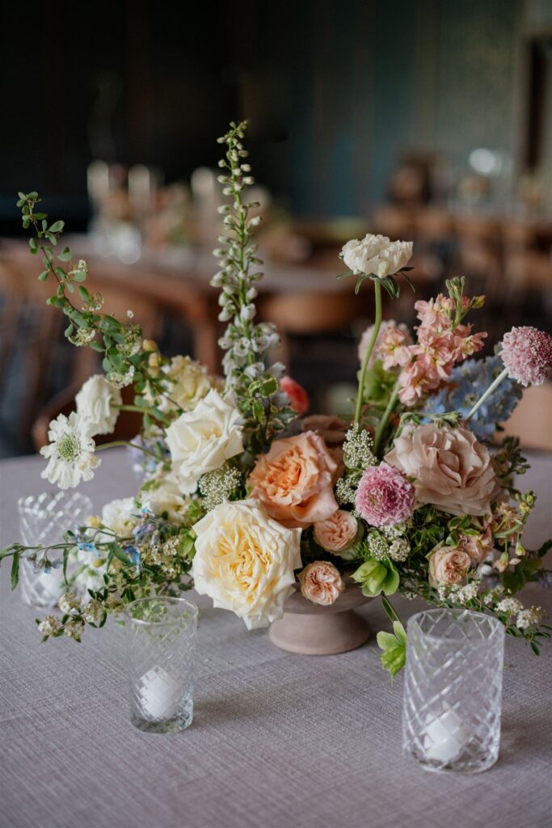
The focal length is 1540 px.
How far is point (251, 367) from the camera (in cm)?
118.3
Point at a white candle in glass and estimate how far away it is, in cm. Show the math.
Position in the image: (161, 694)
Edge pixels: (158, 669), (164, 719)
Span in pixels = √((164 - 158)² + (719 - 669)²) = 50 px
True span ≈ 3.5 cm
Depth = focal length · true span / span in pixels = 1540 · 3.5 / 50 = 107.8 cm
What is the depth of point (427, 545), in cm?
113.2
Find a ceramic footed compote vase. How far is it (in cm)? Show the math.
Position in the image: (322, 623)
Edge pixels: (269, 634), (363, 616)
Span in pixels = √((363 - 269)² + (634 - 616)²) = 96 px
True span ≈ 7.6 cm
Depth = focal length · true span / span in pixels = 1540 · 7.6 / 96 = 121.9 cm
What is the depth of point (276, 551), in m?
1.094
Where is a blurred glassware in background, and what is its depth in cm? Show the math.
Position in the image: (47, 532)
Edge pixels: (34, 606), (57, 491)
Span in pixels = √((57 - 34)² + (606 - 491)²) = 117 px
True span ≈ 10.2 cm
Depth = focal length · true span / span in pixels = 1540 · 10.2 / 117 = 134.3 cm
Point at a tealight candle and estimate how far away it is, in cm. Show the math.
Position in the image: (444, 736)
Edge pixels: (440, 761), (450, 710)
Span in pixels = √((450 - 440)² + (761 - 710)²) = 52 px
True span ≈ 3.6 cm
Depth = focal length · true span / span in pixels = 1540 · 3.6 / 52 = 106.6 cm
